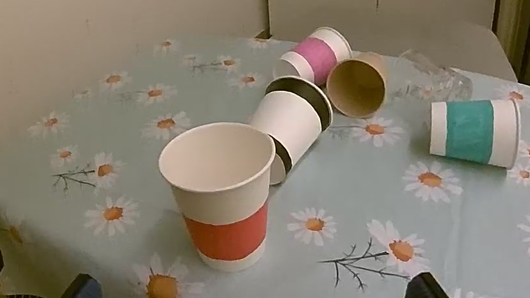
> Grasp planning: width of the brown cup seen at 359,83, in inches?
Approximately 2.7in.
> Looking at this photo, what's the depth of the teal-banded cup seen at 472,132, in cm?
It's about 33.1cm away.
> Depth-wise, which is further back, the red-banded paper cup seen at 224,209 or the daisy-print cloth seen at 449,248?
Looks like the daisy-print cloth.
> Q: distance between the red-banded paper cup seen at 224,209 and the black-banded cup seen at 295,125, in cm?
Estimated: 14.0cm.
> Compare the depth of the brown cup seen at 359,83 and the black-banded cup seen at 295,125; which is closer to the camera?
Pretty sure it's the black-banded cup.
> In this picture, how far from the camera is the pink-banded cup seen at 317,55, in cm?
47.4cm from the camera.
